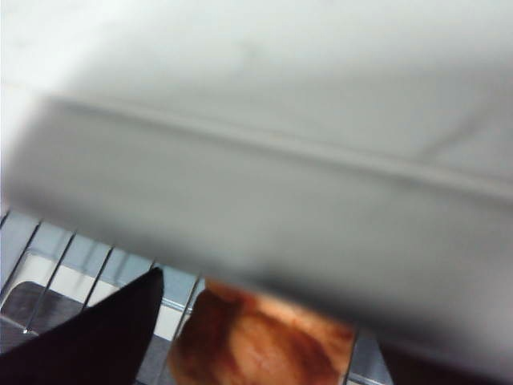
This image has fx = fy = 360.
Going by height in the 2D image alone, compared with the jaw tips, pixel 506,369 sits lower.
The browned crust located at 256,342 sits 29 mm from the gripper's fingertips.
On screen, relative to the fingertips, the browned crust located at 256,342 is lower.
